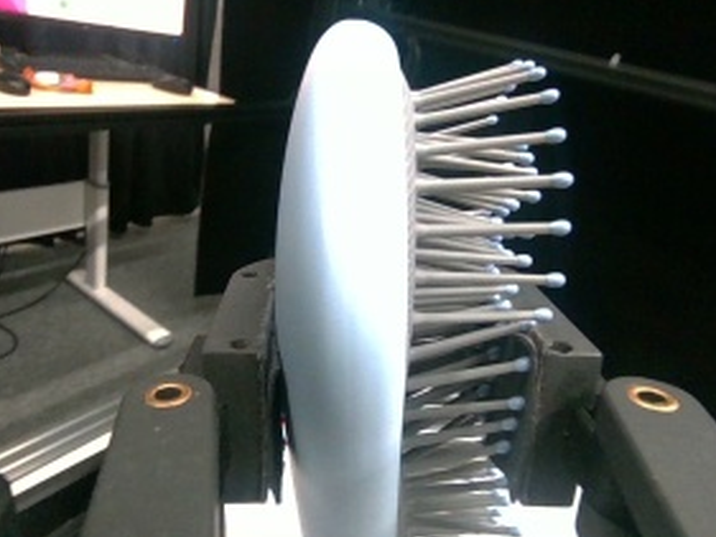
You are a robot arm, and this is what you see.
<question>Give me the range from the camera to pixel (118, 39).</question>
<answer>roughly 163.1 centimetres</answer>
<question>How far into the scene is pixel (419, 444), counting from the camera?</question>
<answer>roughly 9.0 centimetres</answer>
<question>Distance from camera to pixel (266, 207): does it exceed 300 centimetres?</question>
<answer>no</answer>
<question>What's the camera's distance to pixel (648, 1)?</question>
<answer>roughly 107.9 centimetres</answer>
